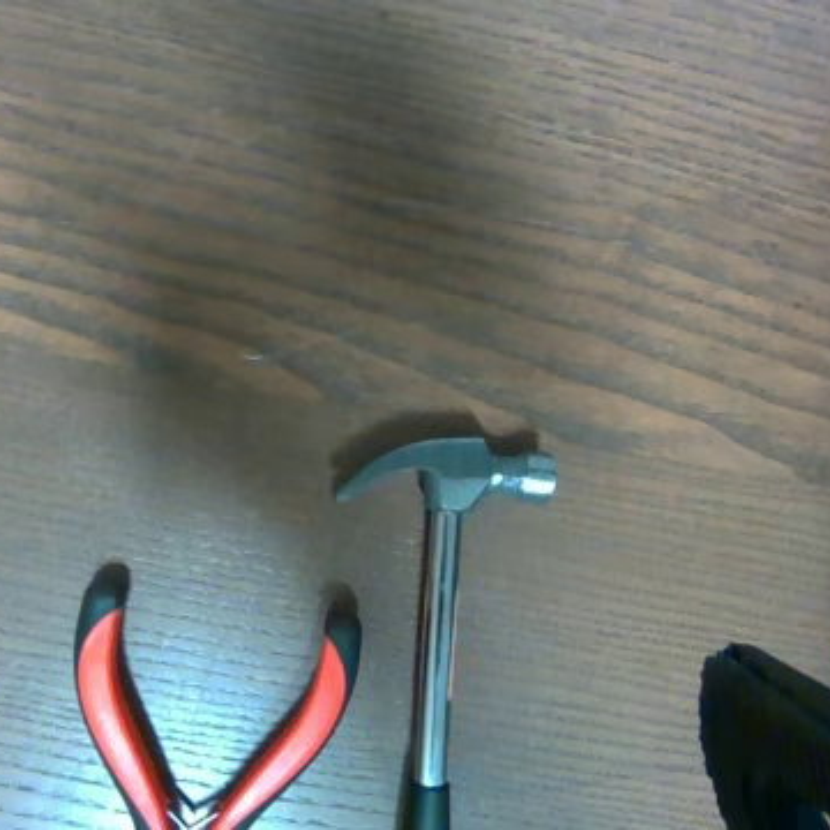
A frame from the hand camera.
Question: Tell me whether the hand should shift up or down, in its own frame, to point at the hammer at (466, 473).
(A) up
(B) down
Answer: B

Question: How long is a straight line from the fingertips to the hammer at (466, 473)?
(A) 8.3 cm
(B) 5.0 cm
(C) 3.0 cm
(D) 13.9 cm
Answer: D

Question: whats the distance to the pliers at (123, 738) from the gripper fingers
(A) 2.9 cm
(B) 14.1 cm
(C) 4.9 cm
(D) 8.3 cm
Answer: B

